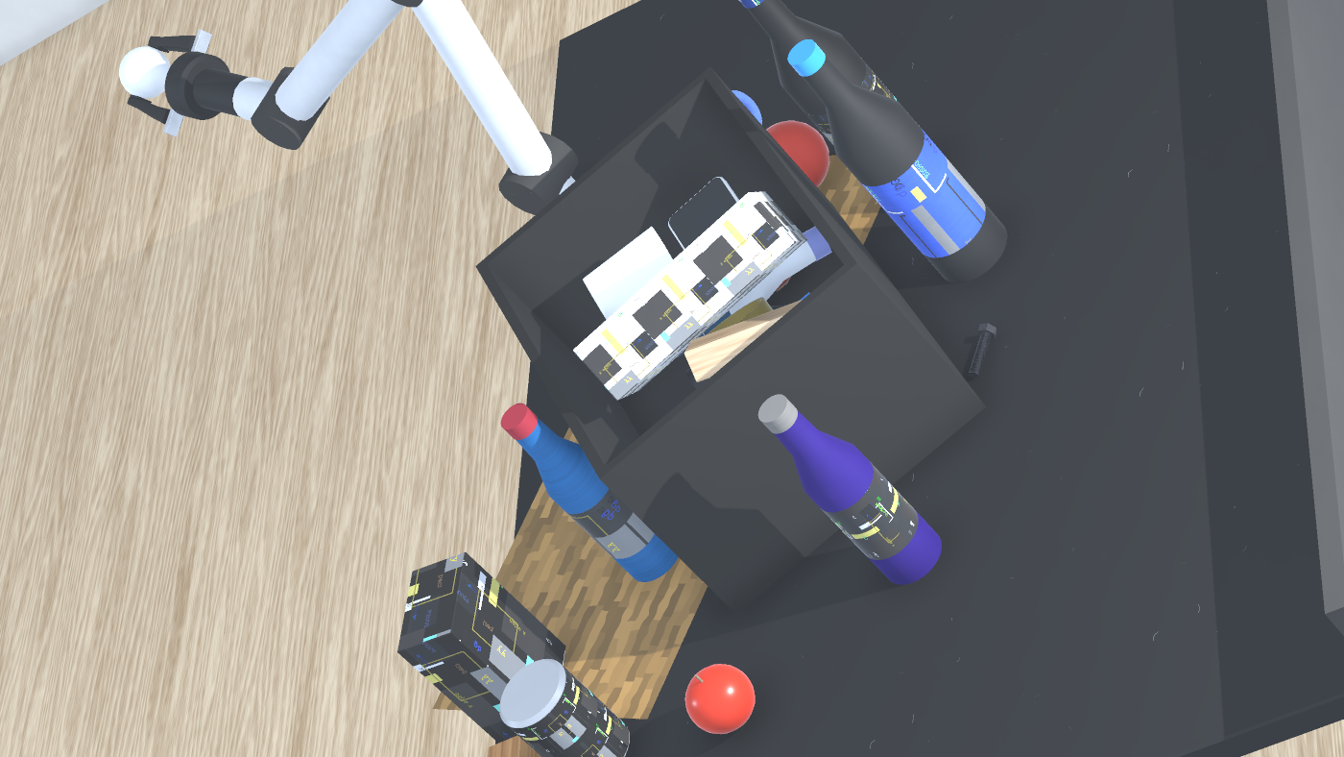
* **the ball @ (144, 72) depth estimate:** 4.26 meters.
* **real distance the bottle @ (855, 496) to the spot at (842, 353):** 0.15 meters.
* **the can @ (561, 714) z-depth:** 3.55 meters.
* **Euclidean distance the can @ (561, 714) to the ball @ (144, 72):** 1.07 meters.
